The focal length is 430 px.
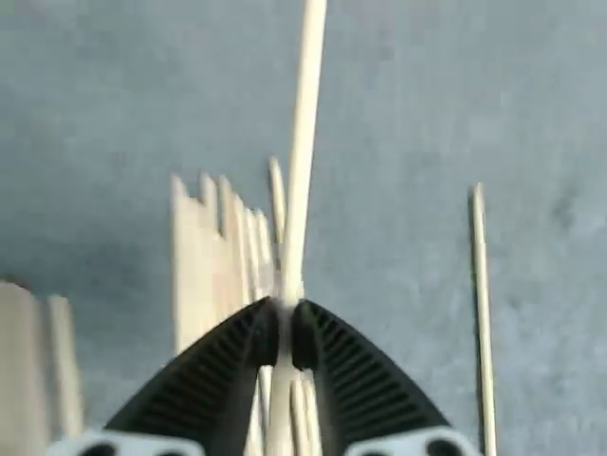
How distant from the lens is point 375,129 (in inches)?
11.50

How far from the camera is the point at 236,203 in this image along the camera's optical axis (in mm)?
270

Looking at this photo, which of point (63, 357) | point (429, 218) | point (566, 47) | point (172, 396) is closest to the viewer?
point (172, 396)

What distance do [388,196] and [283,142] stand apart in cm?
7.8

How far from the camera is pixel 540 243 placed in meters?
0.28

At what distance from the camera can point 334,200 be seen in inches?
10.90

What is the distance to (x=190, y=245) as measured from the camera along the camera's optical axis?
0.26 metres

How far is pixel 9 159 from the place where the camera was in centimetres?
26.8

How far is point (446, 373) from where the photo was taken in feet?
0.83

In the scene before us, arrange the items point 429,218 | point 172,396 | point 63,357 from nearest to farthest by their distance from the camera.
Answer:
point 172,396, point 63,357, point 429,218

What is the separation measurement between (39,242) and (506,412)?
29.2 cm

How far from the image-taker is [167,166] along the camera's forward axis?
27.4 centimetres

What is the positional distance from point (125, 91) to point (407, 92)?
19.1cm

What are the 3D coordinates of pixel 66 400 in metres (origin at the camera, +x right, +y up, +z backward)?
(-0.134, -0.093, -0.232)

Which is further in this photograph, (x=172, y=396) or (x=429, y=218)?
(x=429, y=218)

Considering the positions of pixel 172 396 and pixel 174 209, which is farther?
pixel 174 209

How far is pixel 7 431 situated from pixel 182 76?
23.3cm

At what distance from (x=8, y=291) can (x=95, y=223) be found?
58mm

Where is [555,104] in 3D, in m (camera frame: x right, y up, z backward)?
(0.173, 0.089, -0.309)

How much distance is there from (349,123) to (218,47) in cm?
10.6

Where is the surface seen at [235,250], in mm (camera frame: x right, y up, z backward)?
(-48, -13, -262)

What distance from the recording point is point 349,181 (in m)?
0.28

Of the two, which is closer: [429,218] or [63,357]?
[63,357]
